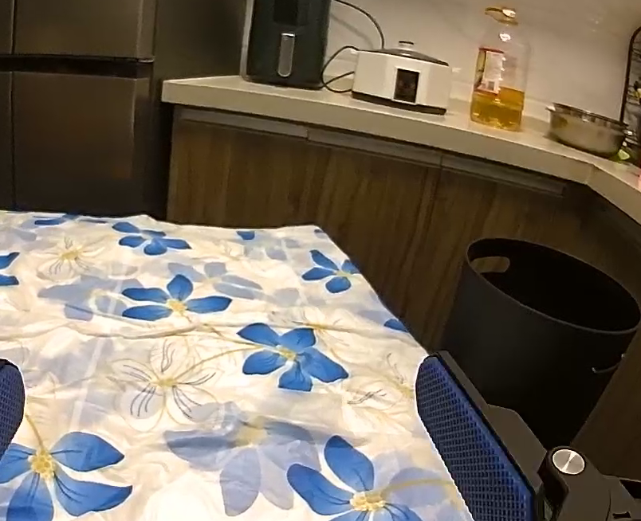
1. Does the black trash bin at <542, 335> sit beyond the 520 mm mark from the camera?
No.
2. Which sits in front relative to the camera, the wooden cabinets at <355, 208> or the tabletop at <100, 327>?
Checking the wooden cabinets at <355, 208> against the tabletop at <100, 327>, the one with less depth is the tabletop.
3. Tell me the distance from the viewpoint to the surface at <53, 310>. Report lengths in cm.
Along the camera's viewing axis, the surface at <53, 310> is 38.6 cm out.
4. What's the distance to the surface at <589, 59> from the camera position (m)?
The z-distance from the camera to the surface at <589, 59> is 1.349 m.
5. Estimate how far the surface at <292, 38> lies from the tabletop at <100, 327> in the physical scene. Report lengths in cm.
The vector from the tabletop at <100, 327> to the surface at <292, 38> has a length of 107.3 cm.
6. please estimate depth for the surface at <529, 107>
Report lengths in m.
The distance from the camera to the surface at <529, 107> is 1.438 m.
